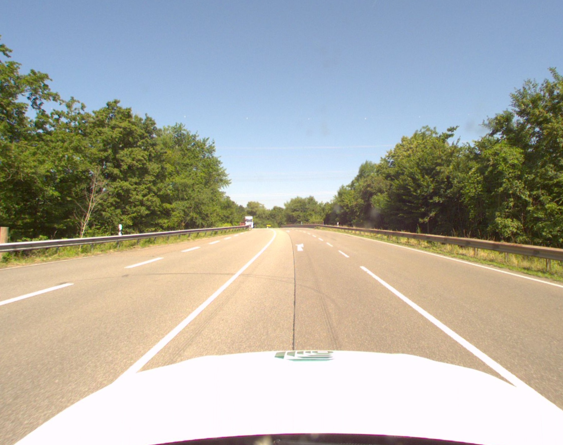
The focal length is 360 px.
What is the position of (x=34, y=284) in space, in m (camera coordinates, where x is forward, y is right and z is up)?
(9.18, -6.02, -1.50)

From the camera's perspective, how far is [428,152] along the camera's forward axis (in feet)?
96.4

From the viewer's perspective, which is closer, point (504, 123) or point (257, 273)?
point (257, 273)

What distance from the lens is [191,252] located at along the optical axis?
16926 mm

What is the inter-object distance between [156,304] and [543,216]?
648 inches

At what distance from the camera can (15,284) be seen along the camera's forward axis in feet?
29.9

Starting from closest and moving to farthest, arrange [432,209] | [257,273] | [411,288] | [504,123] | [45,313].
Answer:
[45,313]
[411,288]
[257,273]
[504,123]
[432,209]

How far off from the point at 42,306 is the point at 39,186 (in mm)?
22618

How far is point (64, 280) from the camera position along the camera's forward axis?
9618 mm

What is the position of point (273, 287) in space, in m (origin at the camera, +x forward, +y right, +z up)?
(7.91, -0.15, -1.40)

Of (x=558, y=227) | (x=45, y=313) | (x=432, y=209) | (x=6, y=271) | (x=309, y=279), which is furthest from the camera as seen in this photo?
(x=432, y=209)

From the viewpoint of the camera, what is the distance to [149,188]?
122ft

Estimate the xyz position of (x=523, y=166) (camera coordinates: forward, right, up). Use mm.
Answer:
(16847, 11756, 2685)

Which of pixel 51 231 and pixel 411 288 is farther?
pixel 51 231

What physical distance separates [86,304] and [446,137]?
33.7 metres

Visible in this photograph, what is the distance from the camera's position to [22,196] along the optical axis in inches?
1006

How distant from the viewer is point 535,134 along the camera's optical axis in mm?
19394

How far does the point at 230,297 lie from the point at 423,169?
26008 mm

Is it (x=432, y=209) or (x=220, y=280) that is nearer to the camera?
(x=220, y=280)

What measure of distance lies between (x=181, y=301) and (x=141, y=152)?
3303 cm

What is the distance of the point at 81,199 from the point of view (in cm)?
3553

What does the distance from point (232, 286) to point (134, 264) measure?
20.4ft

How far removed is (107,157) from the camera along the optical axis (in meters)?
35.2
